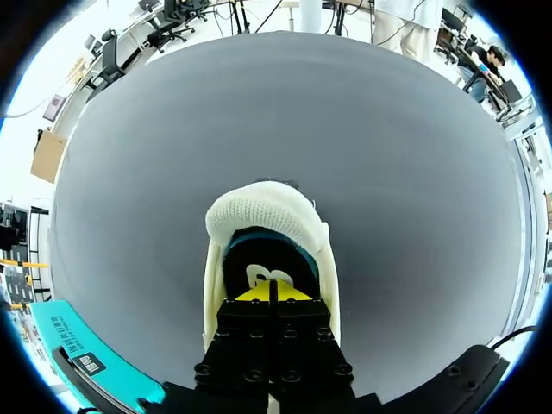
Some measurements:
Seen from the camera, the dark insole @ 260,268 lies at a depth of 102 millimeters.
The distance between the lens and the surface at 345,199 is 174 millimeters.
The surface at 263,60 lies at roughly 222 millimeters from the camera.
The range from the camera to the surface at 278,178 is 184 millimeters.
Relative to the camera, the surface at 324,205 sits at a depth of 175 millimeters.
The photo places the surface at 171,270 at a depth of 176 millimeters.
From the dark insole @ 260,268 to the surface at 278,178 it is 106 millimeters.
